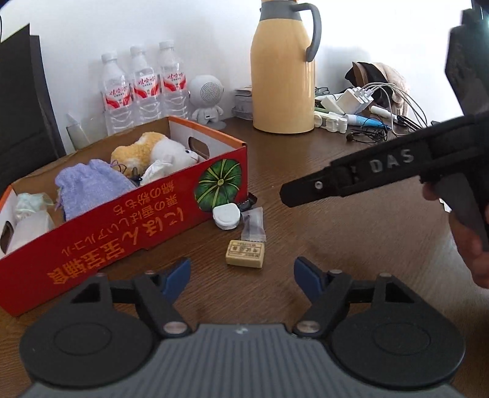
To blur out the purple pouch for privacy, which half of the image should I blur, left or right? Left.
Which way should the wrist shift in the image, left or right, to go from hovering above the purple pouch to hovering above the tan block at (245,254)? Right.
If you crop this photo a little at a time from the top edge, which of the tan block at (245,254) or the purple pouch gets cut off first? The purple pouch.
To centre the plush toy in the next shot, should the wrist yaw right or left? Left.
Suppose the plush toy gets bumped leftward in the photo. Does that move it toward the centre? No.
